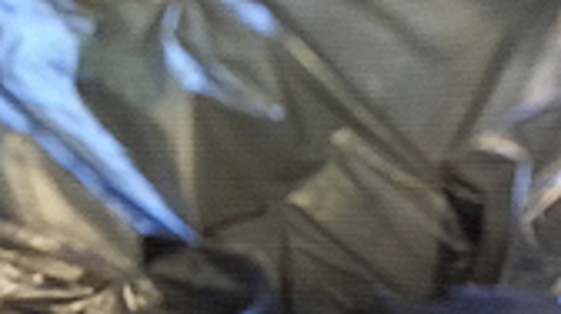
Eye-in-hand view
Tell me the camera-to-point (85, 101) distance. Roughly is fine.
It's about 14 centimeters away.
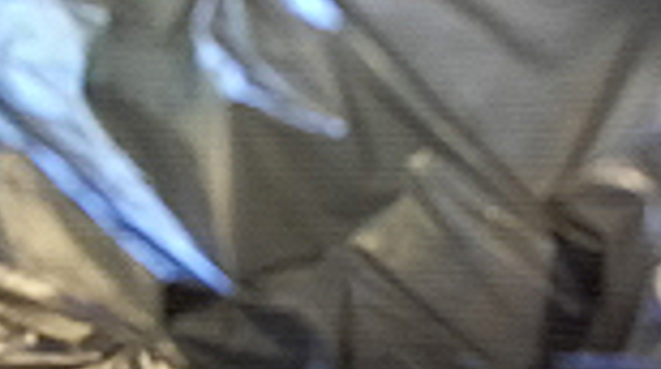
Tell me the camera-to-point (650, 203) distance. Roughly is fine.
It's about 16 centimeters away.
